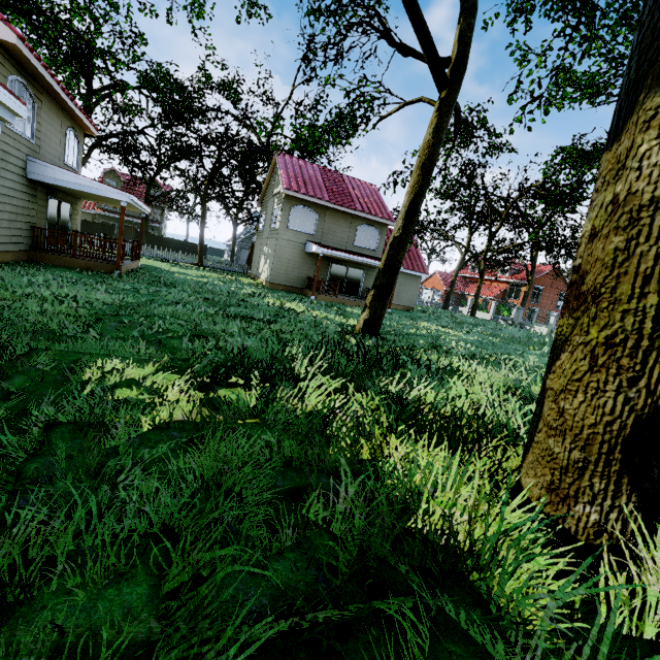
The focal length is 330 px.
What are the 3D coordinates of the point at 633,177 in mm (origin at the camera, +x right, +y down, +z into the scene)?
(2060, -1032, 2238)

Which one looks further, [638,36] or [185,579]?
[638,36]

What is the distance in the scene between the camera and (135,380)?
421 centimetres

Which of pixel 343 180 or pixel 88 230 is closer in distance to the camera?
pixel 343 180

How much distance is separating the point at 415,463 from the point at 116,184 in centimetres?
5471

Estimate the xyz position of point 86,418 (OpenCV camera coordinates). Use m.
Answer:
(-2.18, 0.79, 2.96)

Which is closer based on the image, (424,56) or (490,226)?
(424,56)

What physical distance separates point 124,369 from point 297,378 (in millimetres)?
2373

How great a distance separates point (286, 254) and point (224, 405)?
19545mm

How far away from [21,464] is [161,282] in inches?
506

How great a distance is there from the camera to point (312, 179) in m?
23.1

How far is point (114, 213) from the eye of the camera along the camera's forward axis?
43562mm

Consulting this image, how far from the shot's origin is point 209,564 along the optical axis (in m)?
1.94

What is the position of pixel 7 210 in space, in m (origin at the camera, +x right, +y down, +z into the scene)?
(-10.28, -3.80, 10.52)

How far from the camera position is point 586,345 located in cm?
248

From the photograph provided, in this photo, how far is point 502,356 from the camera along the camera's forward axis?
40.9 feet

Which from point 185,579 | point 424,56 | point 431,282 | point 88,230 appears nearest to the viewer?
point 185,579

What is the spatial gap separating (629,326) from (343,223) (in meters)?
22.3

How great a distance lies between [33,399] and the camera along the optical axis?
3299mm

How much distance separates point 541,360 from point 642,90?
13.9m

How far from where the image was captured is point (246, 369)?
5.25 metres

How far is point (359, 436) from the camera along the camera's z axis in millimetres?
3947

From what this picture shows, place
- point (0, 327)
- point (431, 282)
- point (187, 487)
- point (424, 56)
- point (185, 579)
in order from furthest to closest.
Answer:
point (431, 282) > point (424, 56) > point (0, 327) > point (187, 487) > point (185, 579)
